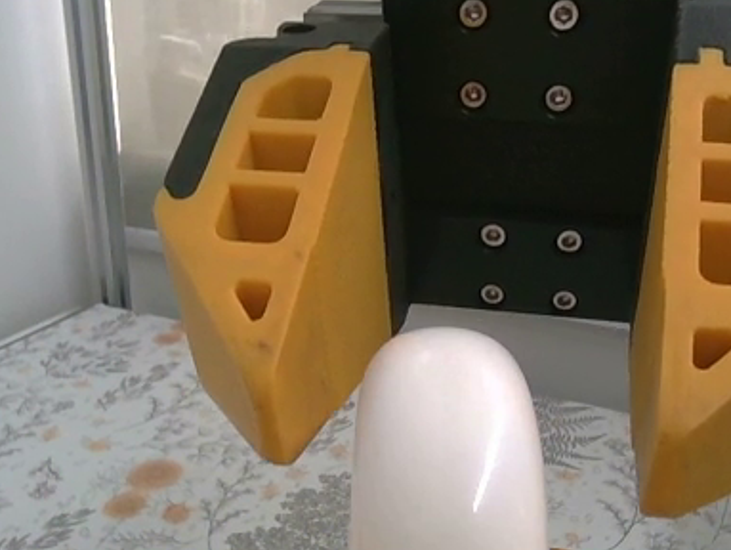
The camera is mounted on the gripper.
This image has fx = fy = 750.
Find the distance between the charging case located at [447, 529] and the camera. Report lengths in millimetres. No need to be exact. 67 mm
Give me the depth of the point at [237, 317]. Report lengths in millimetres. No need to be exact. 93 mm
Give the depth of the point at [42, 102] relative to the camera. Report lengths in millimetres. No need to be exact. 868 mm
How far apart, point to point, are the point at [468, 73] and the point at [245, 453], in millimetres? No need to be exact. 517 mm
Which object, the point at [361, 545] or the point at [262, 262], has more distance to the camera? the point at [262, 262]
Estimate the distance that separates the charging case located at [447, 529] and the point at [42, 102]. Report lengths in millimetres. No need to be exact. 904 mm
Which one is less deep in the scene, the point at [33, 312] or the point at [245, 453]? the point at [245, 453]
I'd like the distance from the camera to the point at [468, 73]. Report lengths in millimetres. No need to be exact. 140 mm
